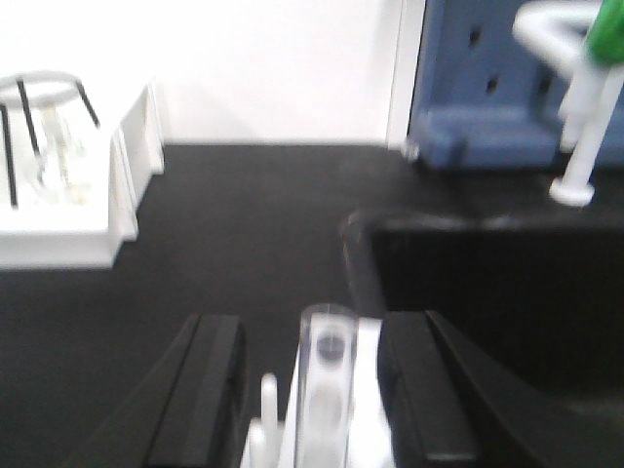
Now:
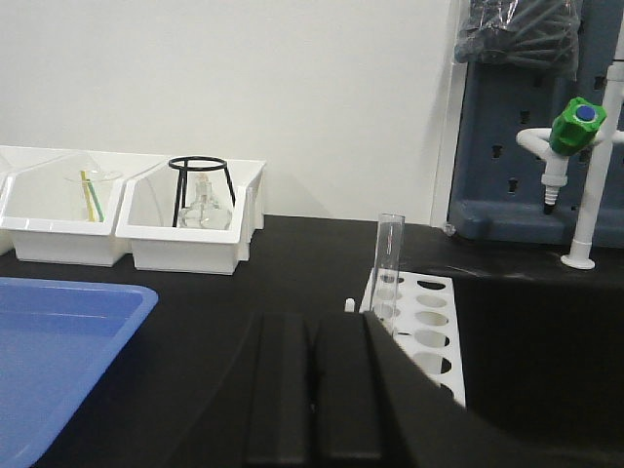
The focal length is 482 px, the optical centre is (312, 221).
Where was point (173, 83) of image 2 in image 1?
out of view
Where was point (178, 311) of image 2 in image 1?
[20, 353]
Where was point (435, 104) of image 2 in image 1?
out of view
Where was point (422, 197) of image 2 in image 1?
[376, 104]
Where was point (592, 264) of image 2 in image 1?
[590, 193]
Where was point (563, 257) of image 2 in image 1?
[554, 184]
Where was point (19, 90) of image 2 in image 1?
out of view
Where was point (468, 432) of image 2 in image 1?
on the gripper
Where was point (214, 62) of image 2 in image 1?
out of view
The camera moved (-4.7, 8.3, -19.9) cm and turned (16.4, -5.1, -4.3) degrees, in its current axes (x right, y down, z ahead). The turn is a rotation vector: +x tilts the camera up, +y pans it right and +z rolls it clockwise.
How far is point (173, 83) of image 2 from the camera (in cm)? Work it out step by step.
In image 1: out of view, so can't triangulate
Depth: about 82.5 cm
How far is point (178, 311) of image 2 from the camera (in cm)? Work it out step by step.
In image 1: (20, 353)
Lens distortion: small
With the camera's turn undone = (20, 353) rotated by (-16.4, 5.1, 4.3) degrees = (30, 483)
Parallax in y = 483 - 311 = 172 px
Pixels from centre = 483 - 221 = 262 px
Depth = (focal length * move down - pixels from centre * move ahead) / parallax = (482 * 8.3 - 262 * (-19.9)) / 172 = (4000.6 - (-5213.8)) / 172 = 9214.4 / 172 = 53.6 cm
